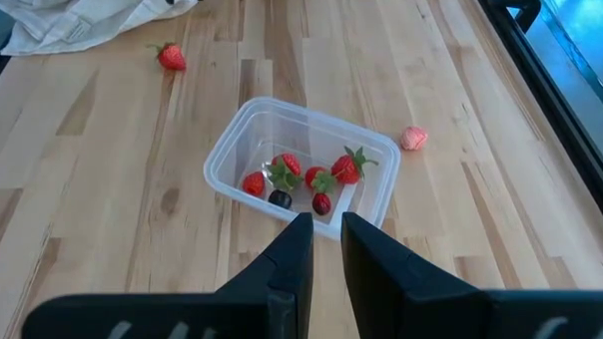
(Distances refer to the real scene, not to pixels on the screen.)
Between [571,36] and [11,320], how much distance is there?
2.740m

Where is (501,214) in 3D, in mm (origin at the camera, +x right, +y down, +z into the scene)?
(218, 49, 349)

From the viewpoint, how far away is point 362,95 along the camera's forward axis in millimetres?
433

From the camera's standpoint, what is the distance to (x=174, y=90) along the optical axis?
1.378 feet

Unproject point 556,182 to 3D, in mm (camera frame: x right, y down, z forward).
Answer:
(298, 16, 375)

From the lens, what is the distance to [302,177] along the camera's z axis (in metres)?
0.356

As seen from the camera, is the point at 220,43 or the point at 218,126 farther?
the point at 220,43

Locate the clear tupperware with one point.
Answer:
(304, 165)

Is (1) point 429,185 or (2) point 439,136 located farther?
(2) point 439,136

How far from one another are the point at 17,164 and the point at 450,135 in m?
0.505

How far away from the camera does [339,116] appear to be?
412 mm

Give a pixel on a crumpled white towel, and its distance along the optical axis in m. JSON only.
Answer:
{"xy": [85, 10], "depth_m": 0.428}

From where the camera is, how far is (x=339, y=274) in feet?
1.001

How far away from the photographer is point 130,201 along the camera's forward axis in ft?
1.094

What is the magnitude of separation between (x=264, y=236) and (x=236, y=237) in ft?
0.091

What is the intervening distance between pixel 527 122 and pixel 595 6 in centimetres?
259.5

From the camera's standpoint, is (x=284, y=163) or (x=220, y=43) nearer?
(x=284, y=163)

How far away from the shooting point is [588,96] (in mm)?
443

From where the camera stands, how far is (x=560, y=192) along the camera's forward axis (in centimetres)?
36.7
